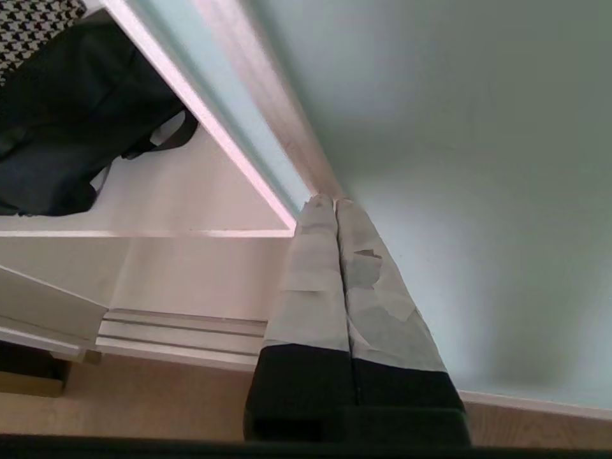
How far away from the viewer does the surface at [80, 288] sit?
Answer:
It's 97.0 cm away.
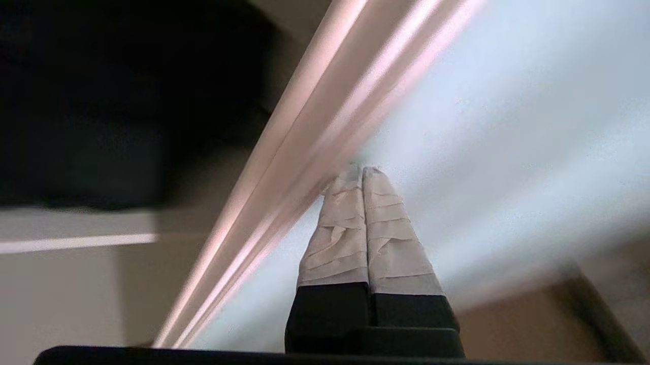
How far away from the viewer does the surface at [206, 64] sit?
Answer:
It's 37.1 cm away.
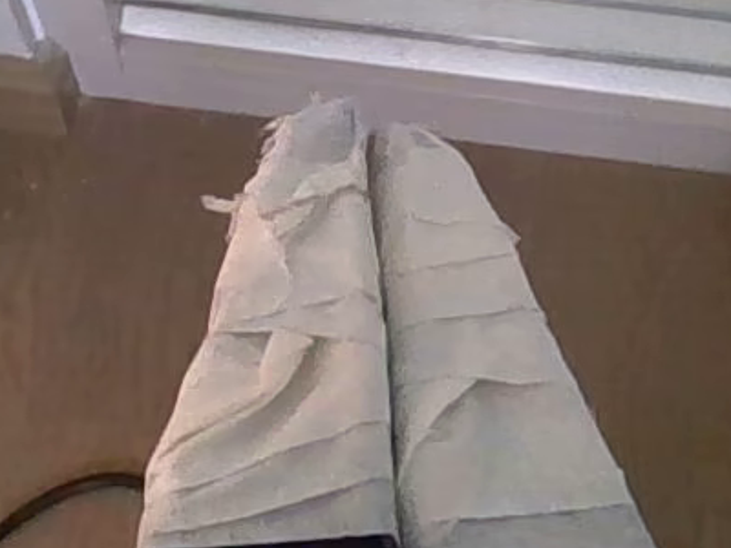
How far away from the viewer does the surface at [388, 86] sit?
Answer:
It's 78.7 cm away.
